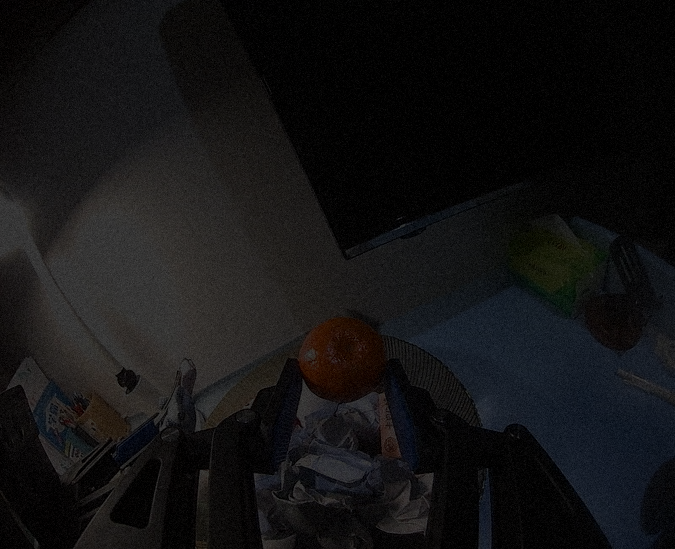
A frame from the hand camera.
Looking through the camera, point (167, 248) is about 10.6 inches away.
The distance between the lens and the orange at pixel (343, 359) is 4.3 inches.
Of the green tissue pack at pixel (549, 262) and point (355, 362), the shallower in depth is point (355, 362).
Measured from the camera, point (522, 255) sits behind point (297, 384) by 6.9 inches.
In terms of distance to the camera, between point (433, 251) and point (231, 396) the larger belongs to point (433, 251).
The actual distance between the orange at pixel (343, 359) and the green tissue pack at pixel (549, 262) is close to 11.8 inches.
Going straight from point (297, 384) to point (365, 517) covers 4.6 inches.
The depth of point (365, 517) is 5.1 inches.
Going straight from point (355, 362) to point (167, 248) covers 11.4 inches.
